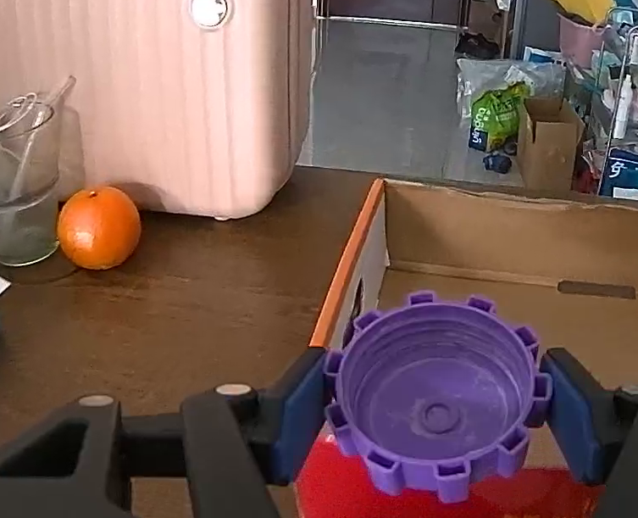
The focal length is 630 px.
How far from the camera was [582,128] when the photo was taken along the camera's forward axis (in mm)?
2076

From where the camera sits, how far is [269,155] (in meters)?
0.473

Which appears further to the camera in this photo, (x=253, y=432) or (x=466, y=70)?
(x=466, y=70)

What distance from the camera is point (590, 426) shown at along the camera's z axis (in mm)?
99

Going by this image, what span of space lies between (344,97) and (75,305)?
2.874 m

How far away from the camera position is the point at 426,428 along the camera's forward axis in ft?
0.463

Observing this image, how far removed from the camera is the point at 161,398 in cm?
35.5

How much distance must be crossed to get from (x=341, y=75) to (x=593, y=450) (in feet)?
11.632

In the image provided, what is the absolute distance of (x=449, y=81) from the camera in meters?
3.380

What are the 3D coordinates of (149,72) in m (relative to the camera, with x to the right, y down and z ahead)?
(-0.129, -0.133, 0.443)

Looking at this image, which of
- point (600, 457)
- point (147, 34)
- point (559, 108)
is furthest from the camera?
point (559, 108)

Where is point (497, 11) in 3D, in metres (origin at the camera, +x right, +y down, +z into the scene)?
(1.072, -1.531, 3.598)

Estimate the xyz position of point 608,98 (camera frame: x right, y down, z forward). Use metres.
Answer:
(0.980, -0.546, 1.956)

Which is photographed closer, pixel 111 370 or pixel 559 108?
pixel 111 370

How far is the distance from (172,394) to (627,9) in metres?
2.204

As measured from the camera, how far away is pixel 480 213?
422 mm

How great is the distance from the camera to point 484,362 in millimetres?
150

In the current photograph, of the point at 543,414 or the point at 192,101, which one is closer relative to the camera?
the point at 543,414

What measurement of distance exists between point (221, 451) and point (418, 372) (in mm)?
74

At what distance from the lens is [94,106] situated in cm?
46.8

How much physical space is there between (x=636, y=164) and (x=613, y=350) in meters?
1.692

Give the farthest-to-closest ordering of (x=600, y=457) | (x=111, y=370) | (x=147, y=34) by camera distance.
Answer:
(x=147, y=34), (x=111, y=370), (x=600, y=457)

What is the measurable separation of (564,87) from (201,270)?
237.9cm
